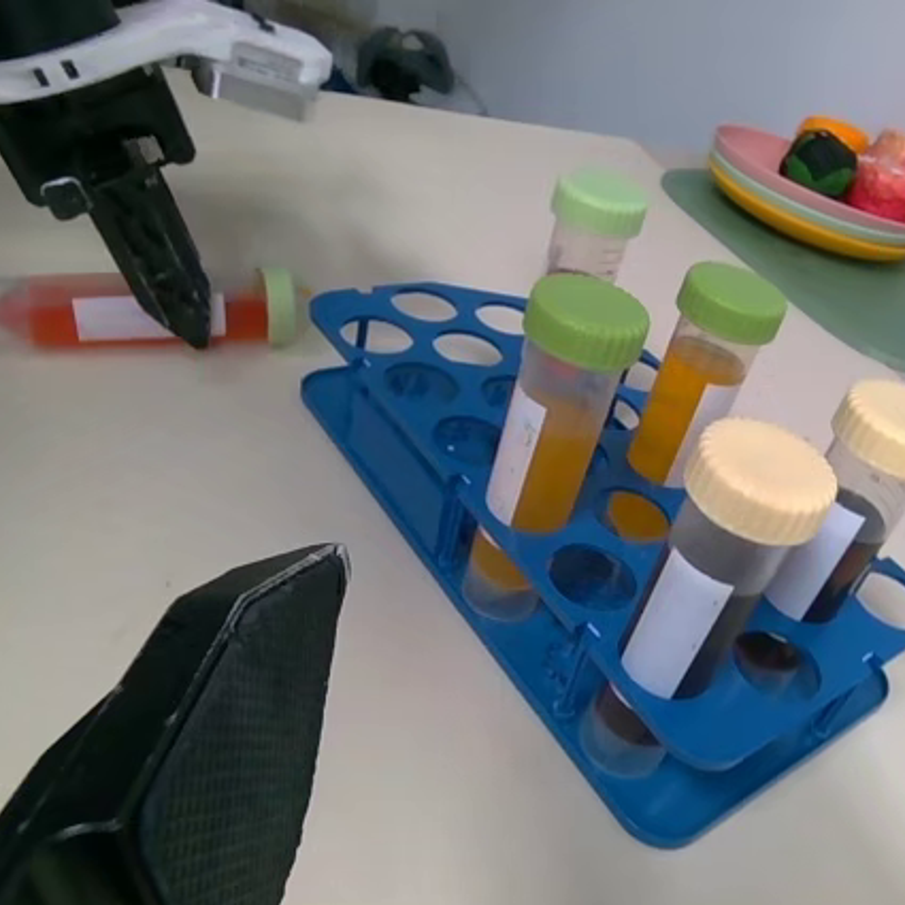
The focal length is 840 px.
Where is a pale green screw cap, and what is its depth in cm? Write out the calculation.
Pixel: (582, 320)
Opposite edges: (529, 299), (641, 344)
Size in the image = sqrt((641 - 529)^2 + (344 - 299)^2) = 121 px
Physical size: about 3.2 cm
Distance from the camera = focal length * physical size / size in the image = 840 * 3.2 / 121 = 22.2 cm
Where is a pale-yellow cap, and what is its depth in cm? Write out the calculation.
Pixel: (757, 478)
Opposite edges: (694, 449), (824, 513)
Size in the image = sqrt((824 - 694)^2 + (513 - 449)^2) = 145 px
Physical size: about 3.2 cm
Distance from the camera = focal length * physical size / size in the image = 840 * 3.2 / 145 = 18.5 cm
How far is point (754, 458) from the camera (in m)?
0.190
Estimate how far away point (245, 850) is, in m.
0.071
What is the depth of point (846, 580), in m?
0.253
